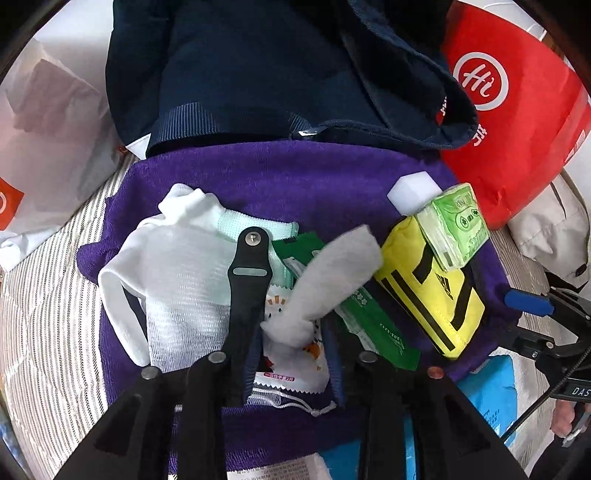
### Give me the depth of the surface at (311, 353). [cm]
12.2 cm.

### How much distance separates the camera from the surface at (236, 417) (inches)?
4.1 in.

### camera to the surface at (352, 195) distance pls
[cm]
19.5 cm.

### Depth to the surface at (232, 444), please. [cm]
8.4 cm.

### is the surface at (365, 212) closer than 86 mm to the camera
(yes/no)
No.

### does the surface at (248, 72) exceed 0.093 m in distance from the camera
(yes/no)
Yes.

